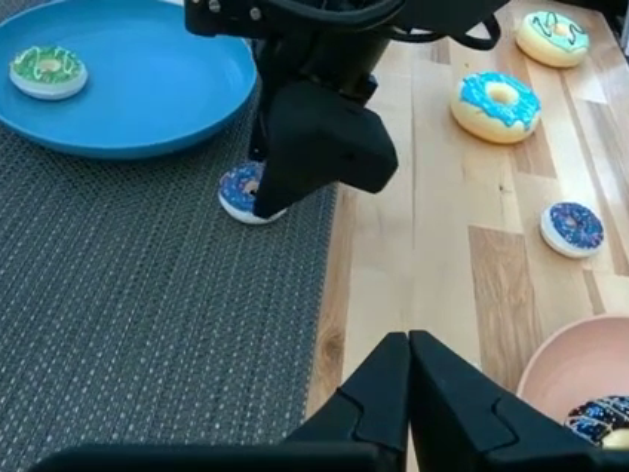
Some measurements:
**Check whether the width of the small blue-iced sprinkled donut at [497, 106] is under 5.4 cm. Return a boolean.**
false

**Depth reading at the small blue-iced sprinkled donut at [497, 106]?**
43 cm

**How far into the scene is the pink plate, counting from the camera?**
32 cm

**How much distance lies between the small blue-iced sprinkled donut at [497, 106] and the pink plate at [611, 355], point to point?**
24 cm

